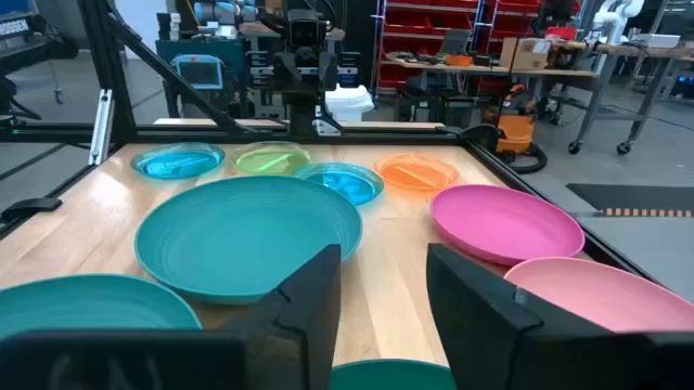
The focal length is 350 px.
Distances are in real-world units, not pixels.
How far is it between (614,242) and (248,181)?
2.303 meters

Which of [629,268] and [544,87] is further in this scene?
[544,87]

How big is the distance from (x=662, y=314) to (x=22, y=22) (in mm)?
1205

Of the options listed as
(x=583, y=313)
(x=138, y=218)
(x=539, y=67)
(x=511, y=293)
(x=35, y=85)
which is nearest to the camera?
(x=511, y=293)

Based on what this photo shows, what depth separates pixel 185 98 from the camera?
2.243 ft

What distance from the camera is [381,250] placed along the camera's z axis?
43.3cm

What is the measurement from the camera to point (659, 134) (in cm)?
395.8

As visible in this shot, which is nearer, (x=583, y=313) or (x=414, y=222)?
(x=583, y=313)

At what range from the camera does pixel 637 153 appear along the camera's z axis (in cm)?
337.9

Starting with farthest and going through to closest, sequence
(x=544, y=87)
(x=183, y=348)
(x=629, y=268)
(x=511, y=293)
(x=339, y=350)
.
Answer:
(x=544, y=87) > (x=629, y=268) > (x=339, y=350) > (x=511, y=293) > (x=183, y=348)

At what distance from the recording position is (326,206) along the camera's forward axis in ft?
1.563

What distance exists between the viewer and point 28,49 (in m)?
0.756

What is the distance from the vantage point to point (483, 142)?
2.646ft

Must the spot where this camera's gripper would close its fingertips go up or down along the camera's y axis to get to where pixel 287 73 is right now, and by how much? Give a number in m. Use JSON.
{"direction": "up", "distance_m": 0.209}

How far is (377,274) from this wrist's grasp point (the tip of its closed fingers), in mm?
294

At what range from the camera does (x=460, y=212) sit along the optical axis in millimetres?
523

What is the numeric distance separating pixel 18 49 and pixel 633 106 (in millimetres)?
5319

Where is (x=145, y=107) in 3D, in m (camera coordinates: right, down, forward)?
(-2.113, -0.933, 3.646)

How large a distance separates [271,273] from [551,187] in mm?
2772

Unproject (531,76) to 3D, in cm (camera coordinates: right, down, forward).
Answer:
(159.5, -105.4, 305.1)

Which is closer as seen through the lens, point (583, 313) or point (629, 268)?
point (583, 313)

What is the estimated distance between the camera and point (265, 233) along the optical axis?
0.447 metres

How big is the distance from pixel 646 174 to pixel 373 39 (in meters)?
2.869

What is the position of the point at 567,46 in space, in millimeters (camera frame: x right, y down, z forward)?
(1914, -1324, 3055)

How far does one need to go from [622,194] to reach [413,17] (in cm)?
272.3

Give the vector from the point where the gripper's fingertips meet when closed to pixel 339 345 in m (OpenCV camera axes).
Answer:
(-0.018, 0.111, 0.199)

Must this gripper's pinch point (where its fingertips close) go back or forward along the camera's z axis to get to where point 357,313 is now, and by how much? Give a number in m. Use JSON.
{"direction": "forward", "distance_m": 0.233}
